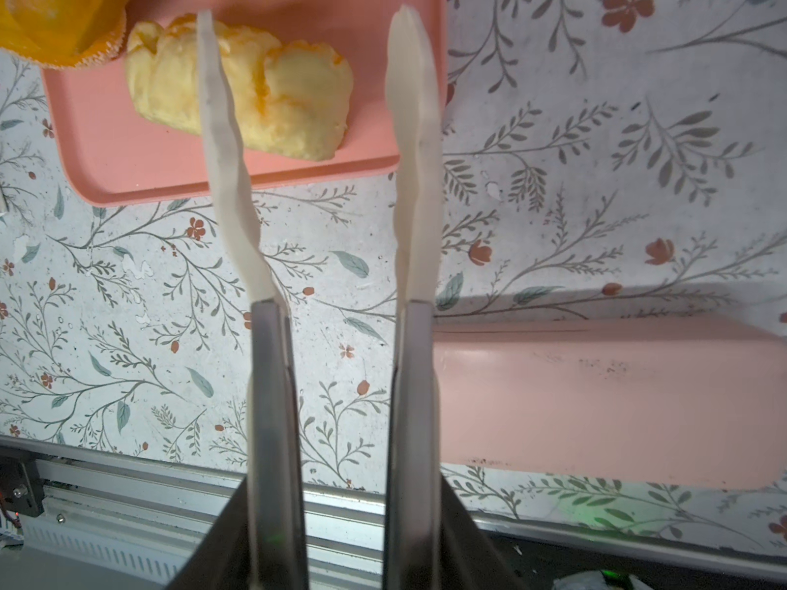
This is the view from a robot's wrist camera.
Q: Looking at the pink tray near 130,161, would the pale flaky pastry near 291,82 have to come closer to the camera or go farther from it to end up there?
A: farther
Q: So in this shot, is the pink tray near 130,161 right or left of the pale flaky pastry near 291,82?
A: left
